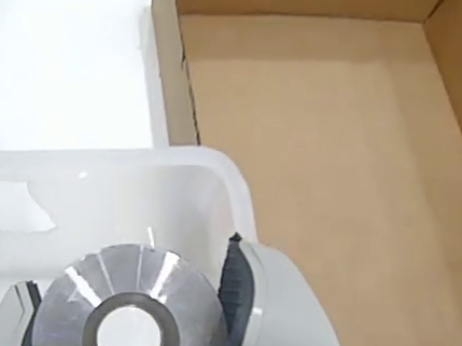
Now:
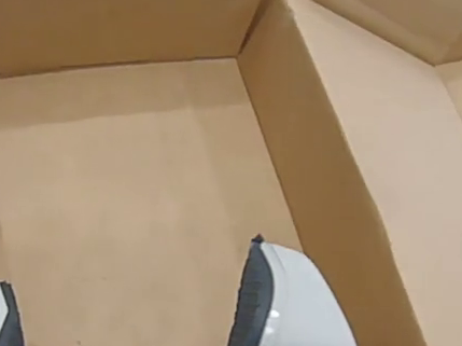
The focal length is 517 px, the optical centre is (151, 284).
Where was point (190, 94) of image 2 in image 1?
[378, 51]
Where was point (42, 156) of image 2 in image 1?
[242, 89]
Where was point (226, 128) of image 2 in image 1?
[412, 86]
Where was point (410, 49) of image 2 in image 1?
out of view
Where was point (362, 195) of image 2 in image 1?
out of view
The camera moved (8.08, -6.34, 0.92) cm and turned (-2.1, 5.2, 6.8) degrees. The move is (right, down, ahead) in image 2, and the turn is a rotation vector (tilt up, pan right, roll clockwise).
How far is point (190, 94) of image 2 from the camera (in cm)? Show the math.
Match in image 1: (378, 51)
Lens distortion: too large to triangulate
Estimated depth ≈ 35.2 cm
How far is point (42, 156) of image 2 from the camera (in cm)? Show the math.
Match in image 1: (242, 89)
Lens distortion: small
Without the rotation = (242, 89) rotated by (2.1, -5.2, -6.8) degrees = (170, 62)
Disparity in x = 170 − 42 = 128 px
Pixels from centre = 170 − 151 = 19 px
Depth = (focal length × move right − pixels from centre × move ahead) ÷ disparity = (517 × 8.08 − 19 × 0.92) ÷ 128 = (4177.36 − 17.48) ÷ 128 = 4159.88 ÷ 128 = 32.5 cm
